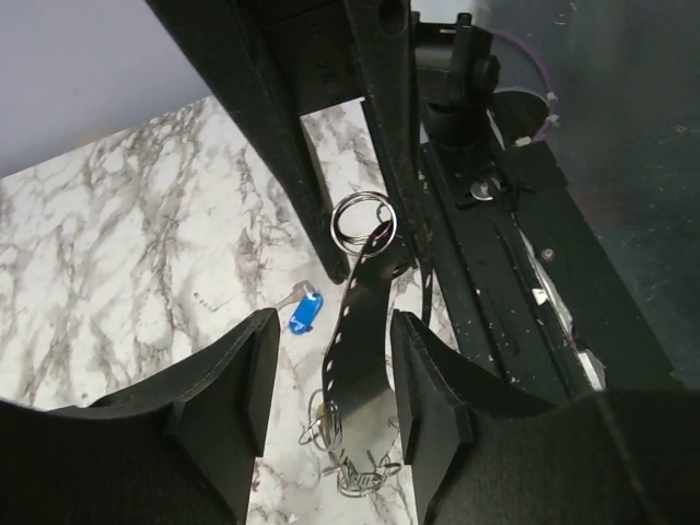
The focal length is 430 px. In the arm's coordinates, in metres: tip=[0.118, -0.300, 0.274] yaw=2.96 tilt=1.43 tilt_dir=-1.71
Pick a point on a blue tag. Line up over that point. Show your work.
Blue tag: at (304, 314)
Spot straight below the gripper: (344, 333)
Offset right in the image ≈ -0.127 m
Offset up in the image ≈ 0.132 m
Image right, in the arm's axes = (cos(yaw), sin(yaw)) = (cos(2.96), sin(2.96)) = (-0.984, 0.181)
Image up, in the arm's axes = (-sin(yaw), cos(yaw)) = (-0.181, -0.984)
Move = offset right * image right + offset up * image up = -0.127 * (-0.984, 0.181) + 0.132 * (-0.181, -0.984) = (0.101, -0.153) m
Target = tip + move = (0.118, -0.300) + (0.101, -0.153) = (0.219, -0.453) m
Distance to move = sqrt(0.101^2 + (-0.153)^2) = 0.183 m
Already lined up (within 0.02 m)? 0.183 >= 0.02, so no
